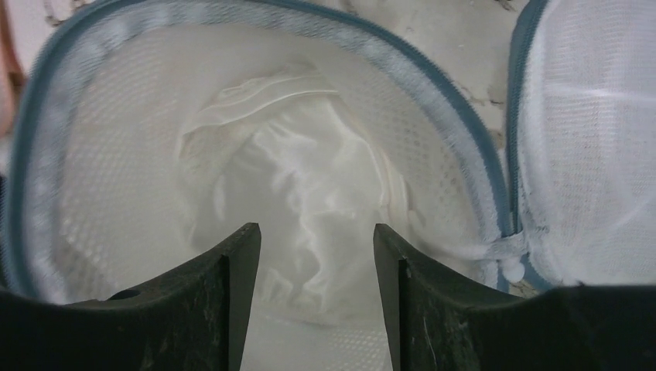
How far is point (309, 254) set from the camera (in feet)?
0.75

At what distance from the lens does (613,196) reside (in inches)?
7.07

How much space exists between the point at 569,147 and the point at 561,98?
27 millimetres

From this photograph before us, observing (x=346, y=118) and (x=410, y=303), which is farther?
(x=346, y=118)

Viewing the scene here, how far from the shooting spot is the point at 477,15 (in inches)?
6.93

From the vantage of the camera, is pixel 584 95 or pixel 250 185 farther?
pixel 250 185

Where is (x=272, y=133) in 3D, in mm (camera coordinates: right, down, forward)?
(-36, -34, 209)

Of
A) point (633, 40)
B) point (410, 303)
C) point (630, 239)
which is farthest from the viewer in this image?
point (630, 239)

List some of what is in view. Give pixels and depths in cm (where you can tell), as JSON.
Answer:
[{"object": "round lid", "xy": [588, 154], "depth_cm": 17.8}, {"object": "bra", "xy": [309, 177], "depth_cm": 21.5}, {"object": "laundry bag", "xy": [100, 193]}]

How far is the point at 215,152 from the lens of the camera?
0.21 meters

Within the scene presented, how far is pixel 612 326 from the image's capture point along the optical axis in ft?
0.10

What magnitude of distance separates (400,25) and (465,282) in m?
0.16

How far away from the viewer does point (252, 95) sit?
0.642ft

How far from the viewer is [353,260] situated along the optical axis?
22.6 cm

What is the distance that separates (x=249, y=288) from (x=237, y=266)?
0.02 meters

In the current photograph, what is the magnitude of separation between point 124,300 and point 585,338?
0.244 ft

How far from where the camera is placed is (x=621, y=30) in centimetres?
16.0

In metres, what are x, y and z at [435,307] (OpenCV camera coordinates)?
(0.020, 0.023, 0.065)
